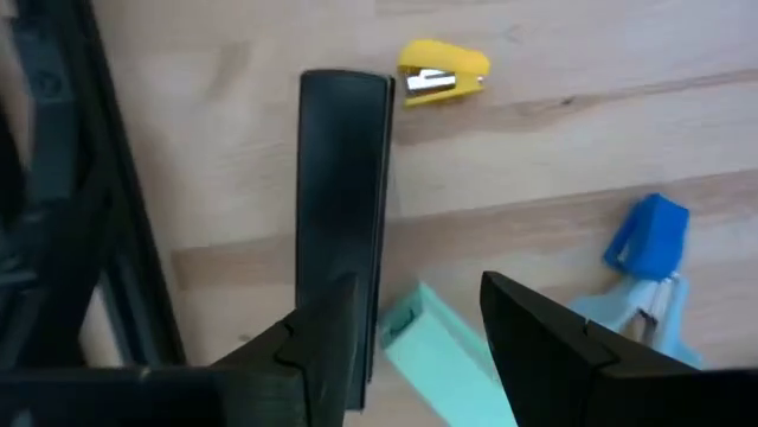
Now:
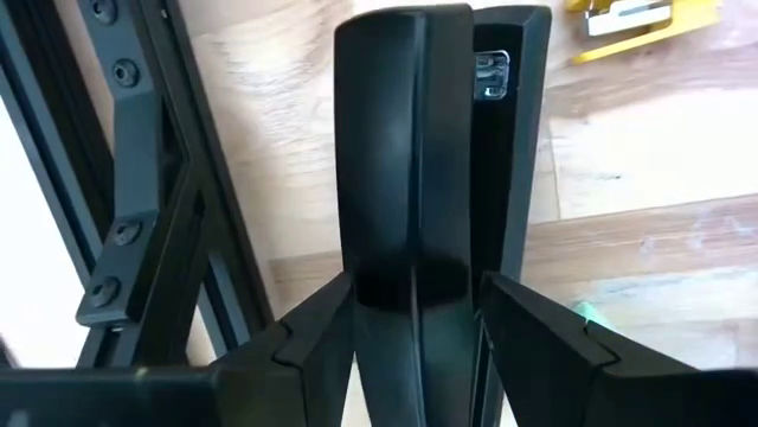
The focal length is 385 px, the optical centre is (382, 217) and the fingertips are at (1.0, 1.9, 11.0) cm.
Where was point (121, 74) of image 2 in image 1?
[44, 84]
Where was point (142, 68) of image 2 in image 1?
[64, 81]
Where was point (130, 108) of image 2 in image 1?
[50, 113]
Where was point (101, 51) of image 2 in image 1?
[29, 65]
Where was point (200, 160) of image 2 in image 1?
[111, 161]
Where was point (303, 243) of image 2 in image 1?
[204, 235]
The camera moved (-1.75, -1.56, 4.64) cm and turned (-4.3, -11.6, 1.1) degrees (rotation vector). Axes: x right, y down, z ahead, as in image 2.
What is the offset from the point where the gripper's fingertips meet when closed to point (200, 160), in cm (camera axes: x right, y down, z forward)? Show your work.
Match in image 1: (111, 161)
Lens distortion: small
Corrected for the turn = (111, 161) rotated by (4.3, 11.6, -1.1) degrees = (211, 143)
Disparity in y = 143 − 160 = -17 px
Pixels from centre = 143 − 217 = -74 px
Depth = (focal length × move down − pixels from centre × move ahead) ÷ disparity = (385 × (-1.56) − (-74) × 4.64) ÷ (-17) = (-600.6 − (-343.36)) ÷ (-17) = -257.24 ÷ (-17) = 15.1 cm
Right of the camera = (x − centre x) × depth ÷ focal length = (200 − 382) × 15.1 ÷ 385 = -7.1 cm
Down from the camera = (y − centre y) × depth ÷ focal length = (160 − 217) × 15.1 ÷ 385 = -2.2 cm
Offset = (right, down, depth) − fingertips = (-7.1, -2.2, 15.1) − (1.0, 1.9, 11.0) = (-8.1, -4.1, 4.1) cm
Between the fingers? no
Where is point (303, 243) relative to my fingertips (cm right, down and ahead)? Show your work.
Match in image 1: (204, 235)
Lens distortion: small
Corrected for the turn = (204, 235) rotated by (4.3, 11.6, -1.1) degrees = (292, 208)
Disparity in y = 208 − 243 = -35 px
Pixels from centre = 208 − 217 = -9 px
Depth = (focal length × move down − pixels from centre × move ahead) ÷ disparity = (385 × (-1.56) − (-9) × 4.64) ÷ (-35) = (-600.6 − (-41.76)) ÷ (-35) = -558.84 ÷ (-35) = 16.0 cm
Right of the camera = (x − centre x) × depth ÷ focal length = (303 − 382) × 16.0 ÷ 385 = -3.3 cm
Down from the camera = (y − centre y) × depth ÷ focal length = (243 − 217) × 16.0 ÷ 385 = 1.1 cm
Offset = (right, down, depth) − fingertips = (-3.3, 1.1, 16.0) − (1.0, 1.9, 11.0) = (-4.3, -0.8, 5.0) cm
Between the fingers? no
